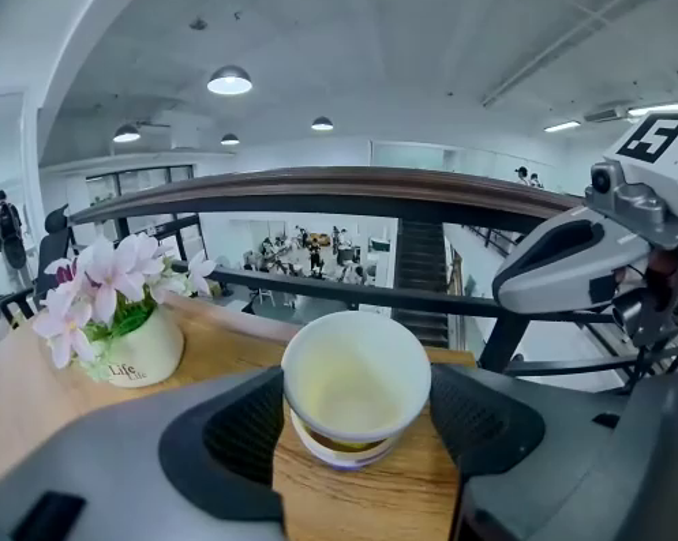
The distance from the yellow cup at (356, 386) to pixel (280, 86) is 5.57 m.
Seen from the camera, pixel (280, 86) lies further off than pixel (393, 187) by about 3.30 m.
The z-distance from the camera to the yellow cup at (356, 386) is 0.10 m.
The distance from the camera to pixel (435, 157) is 4.67 m.
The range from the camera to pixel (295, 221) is 5.22 m.
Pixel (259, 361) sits 0.25 m from the camera.
